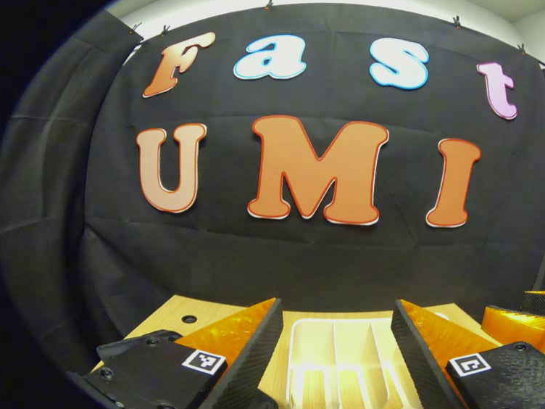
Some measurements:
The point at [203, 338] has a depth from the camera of 8.8 centimetres.
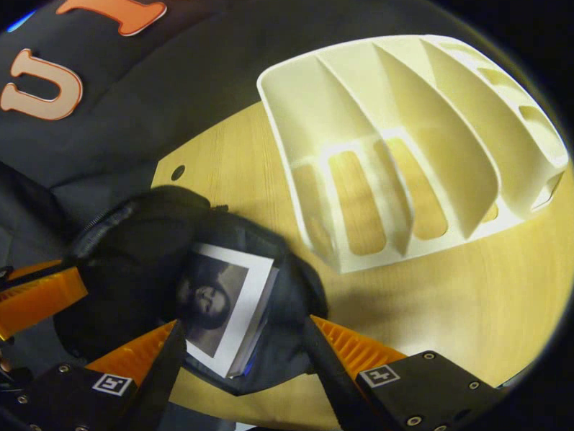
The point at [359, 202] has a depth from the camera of 30.5 centimetres.
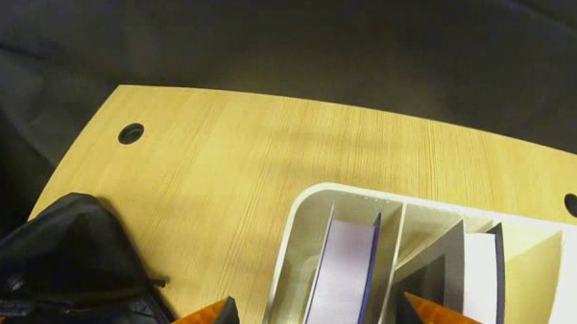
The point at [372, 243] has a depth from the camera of 16.8 centimetres.
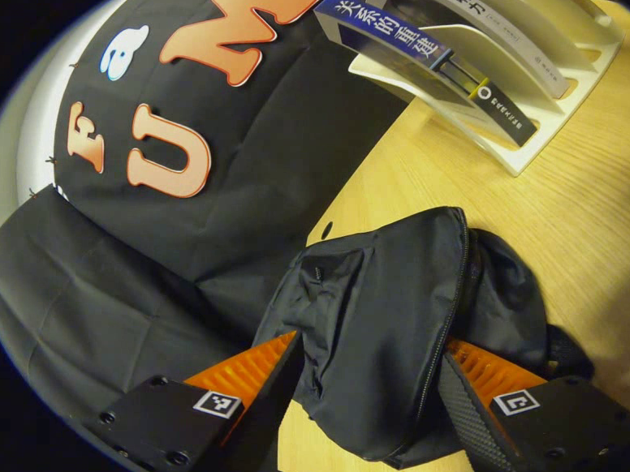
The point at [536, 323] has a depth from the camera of 10.2 centimetres.
